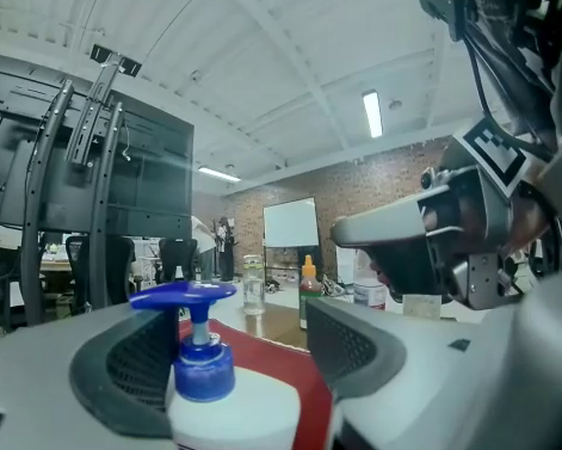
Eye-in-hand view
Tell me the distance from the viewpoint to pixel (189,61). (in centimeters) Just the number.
142.3
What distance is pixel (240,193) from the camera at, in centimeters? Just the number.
539.2
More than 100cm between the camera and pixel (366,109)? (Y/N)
Y
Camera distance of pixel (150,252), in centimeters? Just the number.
265.2
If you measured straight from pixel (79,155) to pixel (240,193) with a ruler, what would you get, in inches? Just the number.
202.0
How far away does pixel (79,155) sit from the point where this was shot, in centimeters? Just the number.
34.6
